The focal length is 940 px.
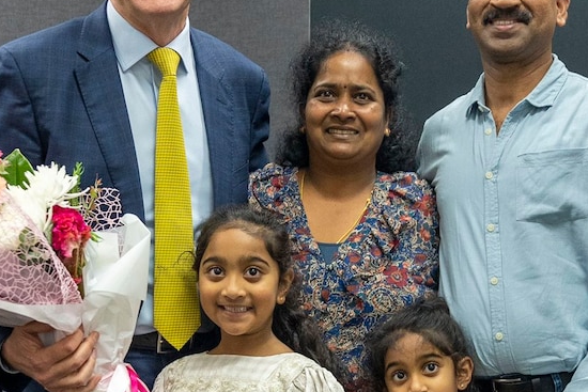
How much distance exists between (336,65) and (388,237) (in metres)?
0.44

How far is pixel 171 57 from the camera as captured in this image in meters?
2.23

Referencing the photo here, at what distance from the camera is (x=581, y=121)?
2.18 meters

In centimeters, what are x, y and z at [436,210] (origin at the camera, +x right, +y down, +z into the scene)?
(36, 4, 235)

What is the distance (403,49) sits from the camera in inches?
123

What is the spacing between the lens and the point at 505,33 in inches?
86.7

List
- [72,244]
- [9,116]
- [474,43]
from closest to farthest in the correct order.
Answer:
[72,244] → [9,116] → [474,43]

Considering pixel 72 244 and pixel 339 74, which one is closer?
pixel 72 244

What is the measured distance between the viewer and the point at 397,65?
93.8 inches

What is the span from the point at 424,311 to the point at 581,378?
1.21ft

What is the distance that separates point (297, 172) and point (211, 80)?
0.32 meters

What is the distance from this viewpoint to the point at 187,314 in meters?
2.19

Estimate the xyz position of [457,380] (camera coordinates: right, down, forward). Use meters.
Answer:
(0.38, 0.43, 2.20)

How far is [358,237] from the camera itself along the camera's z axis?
2234 millimetres

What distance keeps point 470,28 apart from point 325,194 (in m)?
0.55

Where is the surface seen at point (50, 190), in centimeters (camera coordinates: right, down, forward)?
(-45, -1, 173)

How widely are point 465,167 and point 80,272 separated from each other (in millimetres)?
963

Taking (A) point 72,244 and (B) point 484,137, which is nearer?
(A) point 72,244

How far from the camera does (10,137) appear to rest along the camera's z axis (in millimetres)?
2077

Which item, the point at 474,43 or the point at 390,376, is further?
the point at 474,43

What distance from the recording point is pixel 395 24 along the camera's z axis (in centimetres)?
313

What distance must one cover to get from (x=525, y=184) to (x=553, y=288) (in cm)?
25

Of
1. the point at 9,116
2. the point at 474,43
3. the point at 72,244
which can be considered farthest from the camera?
the point at 474,43
